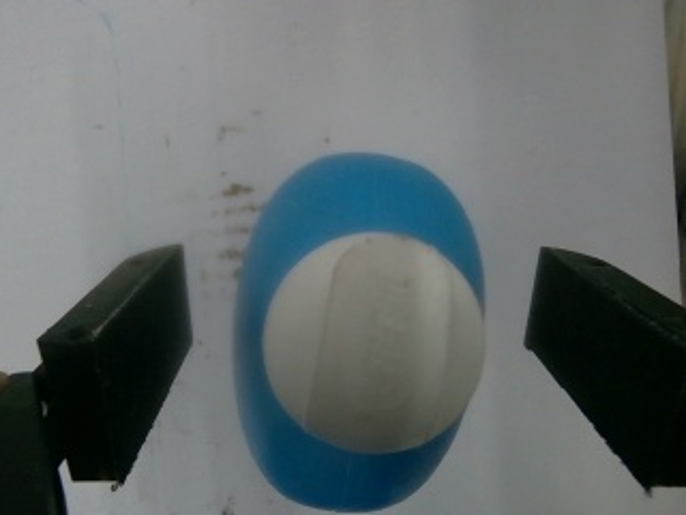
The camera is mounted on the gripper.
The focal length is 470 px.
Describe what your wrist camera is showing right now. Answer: A blue, rounded object with a round white top, which looks like a capped bottle, sits between two black gripper fingers. The fingers come in from the left and right sides and are open around it. Behind it is a pale surface with some brownish marks.
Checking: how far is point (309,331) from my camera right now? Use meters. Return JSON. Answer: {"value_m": 0.062}
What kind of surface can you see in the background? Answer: It is a plain, whitish surface with a few dark smudges on it.
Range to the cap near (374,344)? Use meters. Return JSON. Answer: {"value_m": 0.060}
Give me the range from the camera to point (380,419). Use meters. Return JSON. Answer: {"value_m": 0.065}
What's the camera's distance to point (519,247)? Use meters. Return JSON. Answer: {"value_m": 0.259}
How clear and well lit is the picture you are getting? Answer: The picture is somewhat dim and soft, with little fine detail.
